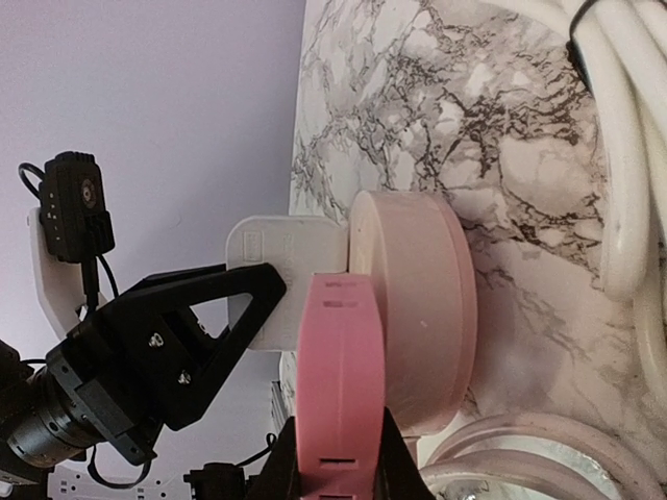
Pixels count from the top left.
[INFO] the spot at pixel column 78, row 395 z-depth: 11.7 centimeters
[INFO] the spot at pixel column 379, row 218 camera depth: 11.1 centimeters
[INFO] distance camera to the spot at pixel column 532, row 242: 10.1 centimeters
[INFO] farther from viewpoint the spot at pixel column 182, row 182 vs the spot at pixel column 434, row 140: the spot at pixel column 182, row 182
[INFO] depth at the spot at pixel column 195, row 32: 45.0 centimeters
